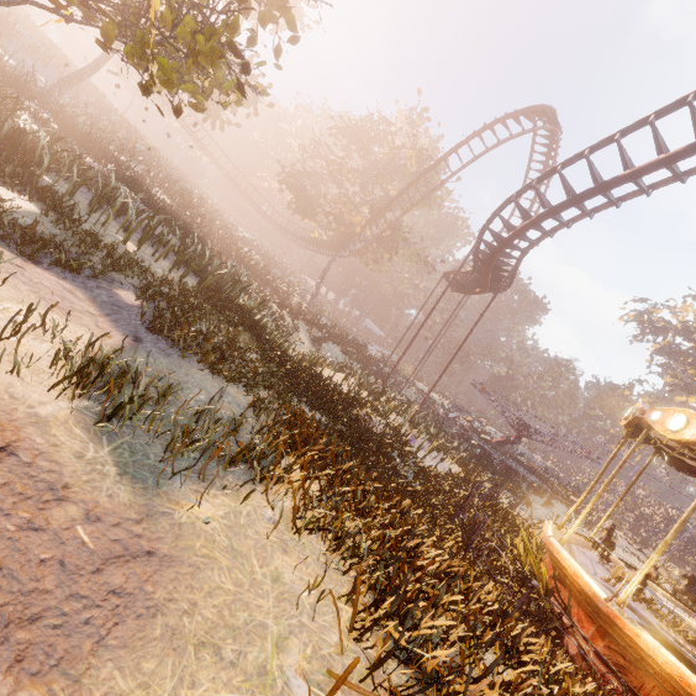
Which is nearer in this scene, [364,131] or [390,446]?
[390,446]

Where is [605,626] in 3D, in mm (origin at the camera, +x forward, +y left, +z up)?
(7090, -4603, -4994)

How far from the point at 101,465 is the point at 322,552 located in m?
1.87

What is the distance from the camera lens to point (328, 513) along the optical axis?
3.75 meters

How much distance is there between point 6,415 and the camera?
2.74 meters

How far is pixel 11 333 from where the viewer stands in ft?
11.8

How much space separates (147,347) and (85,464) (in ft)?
9.76

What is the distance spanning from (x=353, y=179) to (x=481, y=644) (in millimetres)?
34991

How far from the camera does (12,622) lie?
166cm

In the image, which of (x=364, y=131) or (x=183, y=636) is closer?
(x=183, y=636)

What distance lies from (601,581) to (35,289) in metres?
11.7

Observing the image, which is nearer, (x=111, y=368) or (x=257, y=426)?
(x=111, y=368)

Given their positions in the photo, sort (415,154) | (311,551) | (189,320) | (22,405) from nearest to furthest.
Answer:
(22,405) < (311,551) < (189,320) < (415,154)

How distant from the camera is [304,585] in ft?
9.73

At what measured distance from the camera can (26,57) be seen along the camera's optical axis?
2479 cm

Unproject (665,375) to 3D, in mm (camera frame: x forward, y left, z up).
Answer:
(72234, -56875, -5054)

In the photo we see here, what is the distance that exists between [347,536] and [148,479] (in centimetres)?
182

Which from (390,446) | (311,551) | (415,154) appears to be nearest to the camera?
(311,551)

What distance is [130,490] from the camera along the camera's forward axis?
9.14 feet

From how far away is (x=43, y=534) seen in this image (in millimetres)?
2102

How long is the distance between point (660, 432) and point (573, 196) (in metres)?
9.24

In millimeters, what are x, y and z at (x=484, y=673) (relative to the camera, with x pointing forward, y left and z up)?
(2826, -981, -2350)

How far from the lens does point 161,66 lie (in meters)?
3.84
